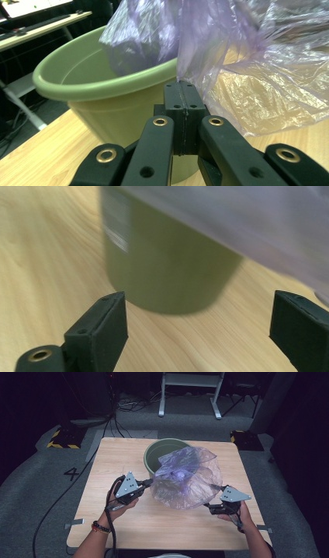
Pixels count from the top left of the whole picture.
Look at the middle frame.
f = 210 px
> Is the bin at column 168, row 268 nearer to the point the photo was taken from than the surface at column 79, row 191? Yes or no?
yes
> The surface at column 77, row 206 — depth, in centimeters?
about 39.3 cm
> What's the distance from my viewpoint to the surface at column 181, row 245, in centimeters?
about 17.6 cm
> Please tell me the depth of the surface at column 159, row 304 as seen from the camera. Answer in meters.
about 0.232 m
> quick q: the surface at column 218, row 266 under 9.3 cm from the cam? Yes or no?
no
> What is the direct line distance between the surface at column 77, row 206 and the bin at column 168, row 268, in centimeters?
about 28.1 cm
